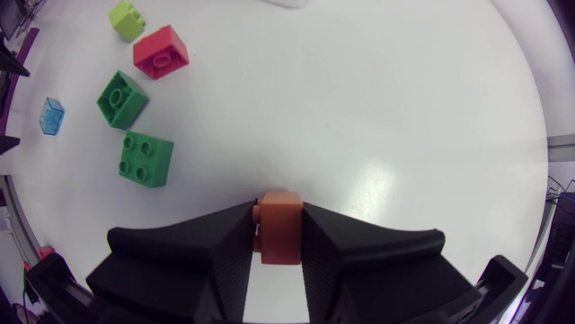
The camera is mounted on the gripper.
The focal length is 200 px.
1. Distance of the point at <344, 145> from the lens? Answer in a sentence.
From the lens, the point at <344, 145> is about 0.131 meters away.
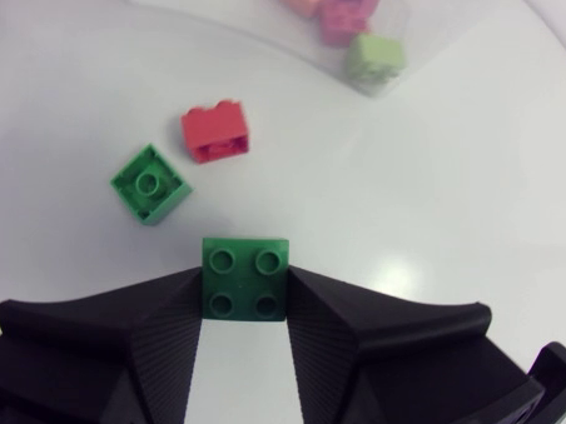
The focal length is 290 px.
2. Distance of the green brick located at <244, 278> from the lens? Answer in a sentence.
From the lens, the green brick located at <244, 278> is about 0.098 meters away.
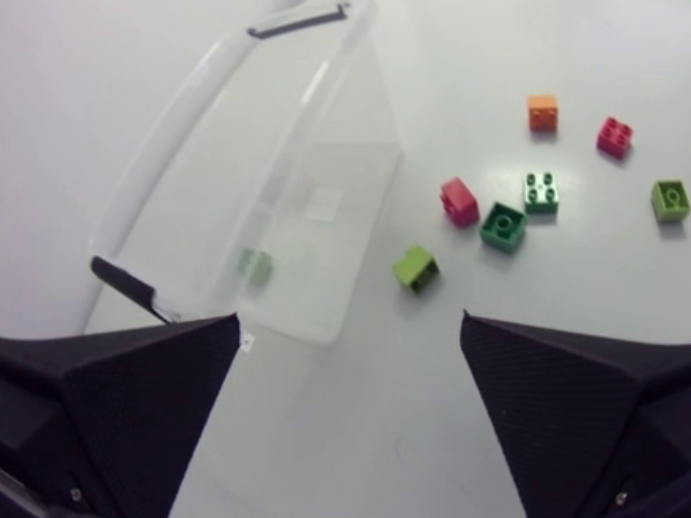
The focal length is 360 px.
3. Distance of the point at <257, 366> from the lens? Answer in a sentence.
From the lens, the point at <257, 366> is about 0.342 meters away.
